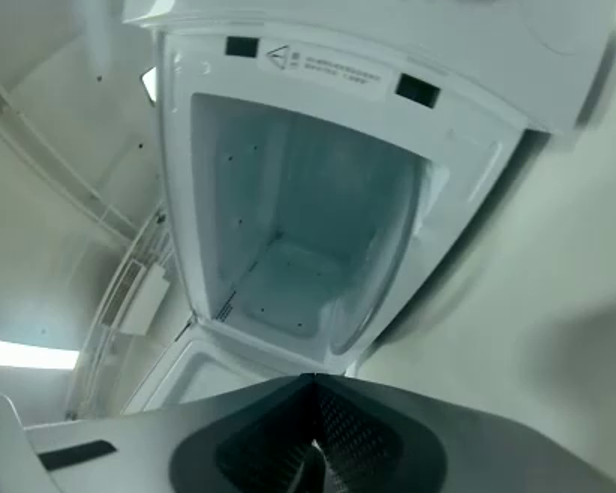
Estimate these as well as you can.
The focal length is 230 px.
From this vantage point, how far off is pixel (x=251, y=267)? 391 millimeters.
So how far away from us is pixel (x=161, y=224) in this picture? 2688 millimeters.
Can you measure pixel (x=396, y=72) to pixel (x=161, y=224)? 3261 millimeters.
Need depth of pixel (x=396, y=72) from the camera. 97 millimeters.
